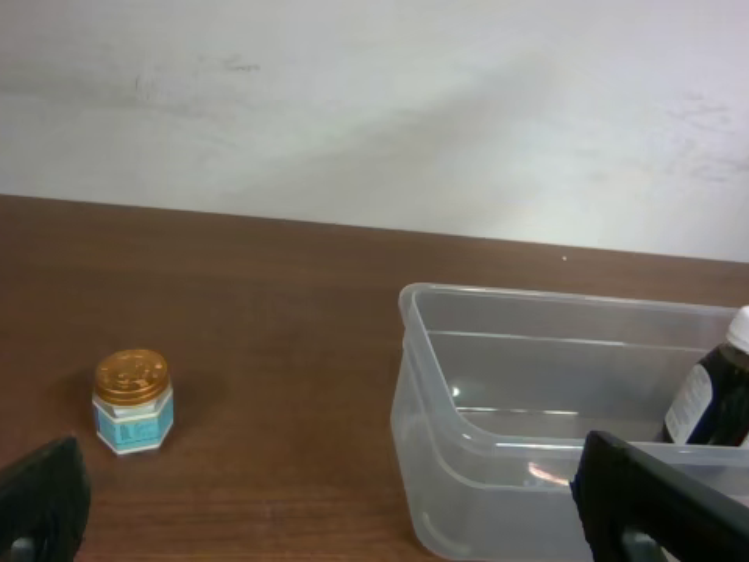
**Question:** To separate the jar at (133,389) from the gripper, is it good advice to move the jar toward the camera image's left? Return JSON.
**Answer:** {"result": "yes"}

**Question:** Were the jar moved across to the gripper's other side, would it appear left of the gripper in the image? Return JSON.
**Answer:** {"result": "no"}

